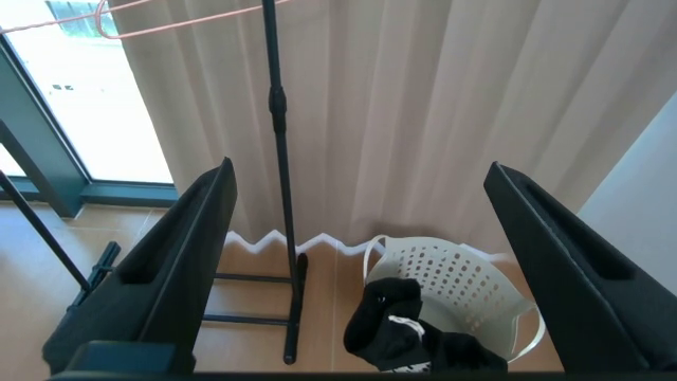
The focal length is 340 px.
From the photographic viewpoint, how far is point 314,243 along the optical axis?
4.671 feet

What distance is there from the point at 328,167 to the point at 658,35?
2.947 feet

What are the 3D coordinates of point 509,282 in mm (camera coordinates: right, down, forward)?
(500, 261, 978)

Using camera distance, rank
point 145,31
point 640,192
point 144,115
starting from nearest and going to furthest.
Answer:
point 145,31 < point 640,192 < point 144,115

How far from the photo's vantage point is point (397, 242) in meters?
1.035

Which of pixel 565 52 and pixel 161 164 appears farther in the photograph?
pixel 161 164

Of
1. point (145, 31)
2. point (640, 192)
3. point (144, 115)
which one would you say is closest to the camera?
point (145, 31)

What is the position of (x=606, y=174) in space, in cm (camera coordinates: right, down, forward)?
(85.1, -5.3, 106.2)

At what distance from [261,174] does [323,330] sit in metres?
0.576

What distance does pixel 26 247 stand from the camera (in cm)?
137.1

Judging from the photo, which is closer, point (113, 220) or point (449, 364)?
point (449, 364)

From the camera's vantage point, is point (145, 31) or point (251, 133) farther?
point (251, 133)

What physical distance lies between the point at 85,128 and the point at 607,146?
6.028 ft

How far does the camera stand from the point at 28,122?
124.3 centimetres

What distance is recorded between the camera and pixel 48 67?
3.845ft

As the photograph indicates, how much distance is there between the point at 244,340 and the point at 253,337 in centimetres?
2.9

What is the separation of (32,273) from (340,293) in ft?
3.828

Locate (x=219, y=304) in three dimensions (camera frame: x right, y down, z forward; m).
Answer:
(-0.415, 0.407, 1.231)

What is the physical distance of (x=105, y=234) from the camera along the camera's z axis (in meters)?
1.413

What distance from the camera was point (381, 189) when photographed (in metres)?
1.184

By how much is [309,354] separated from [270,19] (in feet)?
3.244

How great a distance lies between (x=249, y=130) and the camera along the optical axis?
104.5 cm

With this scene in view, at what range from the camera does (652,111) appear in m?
0.902
